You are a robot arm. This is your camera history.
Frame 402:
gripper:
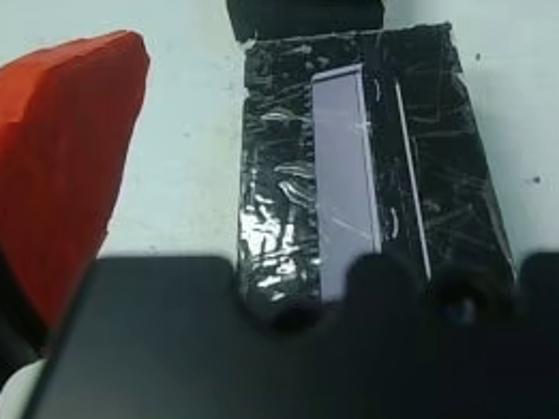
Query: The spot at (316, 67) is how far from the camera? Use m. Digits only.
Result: 0.17
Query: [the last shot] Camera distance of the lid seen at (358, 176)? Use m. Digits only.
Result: 0.15
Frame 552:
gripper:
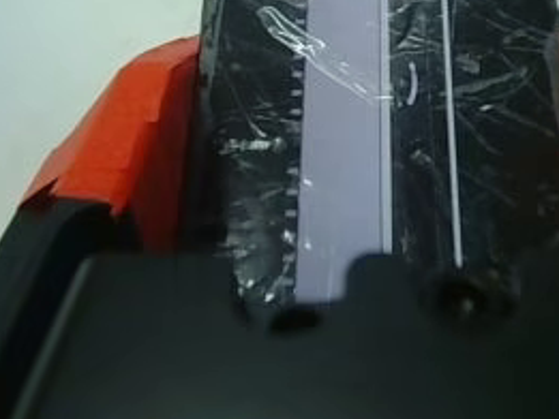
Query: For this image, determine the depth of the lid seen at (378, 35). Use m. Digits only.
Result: 0.11
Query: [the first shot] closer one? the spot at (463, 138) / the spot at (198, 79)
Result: spot at (463, 138)
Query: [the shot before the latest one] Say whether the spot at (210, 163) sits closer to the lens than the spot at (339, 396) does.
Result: Nope
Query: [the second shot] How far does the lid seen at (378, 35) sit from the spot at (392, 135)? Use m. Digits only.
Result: 0.02
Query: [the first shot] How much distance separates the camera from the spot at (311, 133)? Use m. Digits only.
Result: 0.16
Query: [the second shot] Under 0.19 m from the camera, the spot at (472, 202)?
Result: Yep
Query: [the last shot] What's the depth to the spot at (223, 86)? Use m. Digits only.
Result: 0.11
